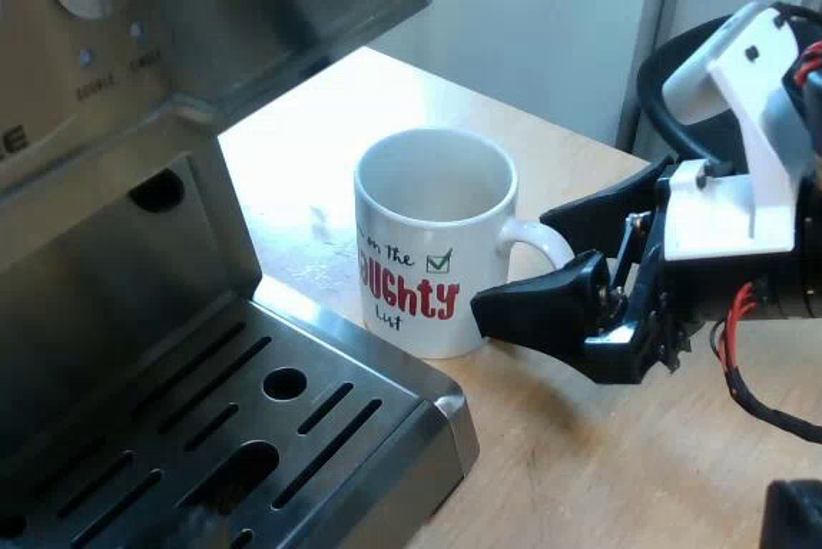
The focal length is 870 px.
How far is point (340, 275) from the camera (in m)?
0.508
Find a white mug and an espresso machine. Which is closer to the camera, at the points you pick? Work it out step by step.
White mug: at (430, 237), depth ≈ 40.1 cm
Espresso machine: at (100, 273), depth ≈ 33.7 cm
Compare the depths: 33.7 < 40.1
Closer to the camera: espresso machine
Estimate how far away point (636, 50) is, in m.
1.297
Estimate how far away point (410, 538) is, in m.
0.393
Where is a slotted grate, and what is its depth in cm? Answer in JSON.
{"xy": [215, 443], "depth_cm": 35.3}
